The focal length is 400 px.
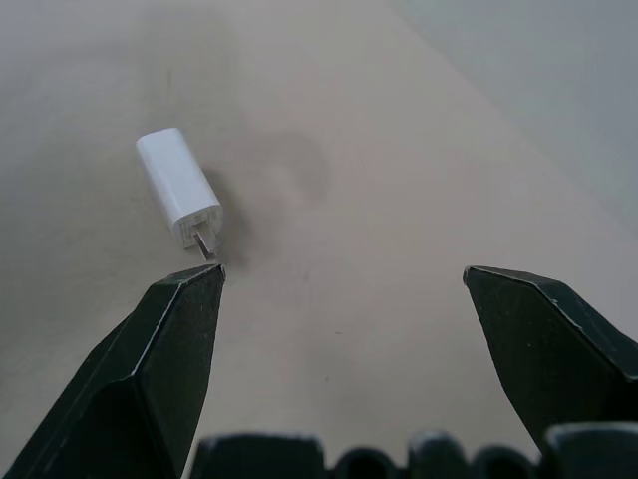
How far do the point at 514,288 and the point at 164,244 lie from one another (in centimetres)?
15.3

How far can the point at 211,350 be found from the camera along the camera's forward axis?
9.1 centimetres

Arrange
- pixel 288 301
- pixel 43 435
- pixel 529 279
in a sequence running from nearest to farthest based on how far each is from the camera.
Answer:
pixel 43 435 < pixel 529 279 < pixel 288 301

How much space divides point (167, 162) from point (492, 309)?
0.153 meters

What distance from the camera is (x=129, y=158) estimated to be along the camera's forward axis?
0.198 metres

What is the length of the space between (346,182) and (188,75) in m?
0.111

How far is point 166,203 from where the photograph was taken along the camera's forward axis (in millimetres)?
177

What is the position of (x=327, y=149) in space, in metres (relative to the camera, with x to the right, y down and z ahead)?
(0.008, -0.053, 0.231)

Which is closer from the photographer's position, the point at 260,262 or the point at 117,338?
the point at 117,338

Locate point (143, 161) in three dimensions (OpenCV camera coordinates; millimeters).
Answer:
(-79, -36, 182)

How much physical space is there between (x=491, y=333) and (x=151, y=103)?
0.665ft

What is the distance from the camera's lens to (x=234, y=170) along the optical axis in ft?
0.686

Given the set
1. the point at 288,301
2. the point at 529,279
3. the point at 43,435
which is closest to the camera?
the point at 43,435

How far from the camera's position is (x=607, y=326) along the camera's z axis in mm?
64

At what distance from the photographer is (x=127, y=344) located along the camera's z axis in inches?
2.45

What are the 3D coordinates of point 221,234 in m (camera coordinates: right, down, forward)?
(-0.045, -0.002, 0.192)

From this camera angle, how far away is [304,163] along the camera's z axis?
0.732 ft

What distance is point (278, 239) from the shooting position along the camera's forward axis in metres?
0.198

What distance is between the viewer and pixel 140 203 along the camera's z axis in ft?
0.625

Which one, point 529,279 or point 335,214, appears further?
point 335,214

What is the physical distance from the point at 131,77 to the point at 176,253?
108 mm

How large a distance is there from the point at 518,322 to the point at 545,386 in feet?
0.042

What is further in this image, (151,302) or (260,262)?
(260,262)
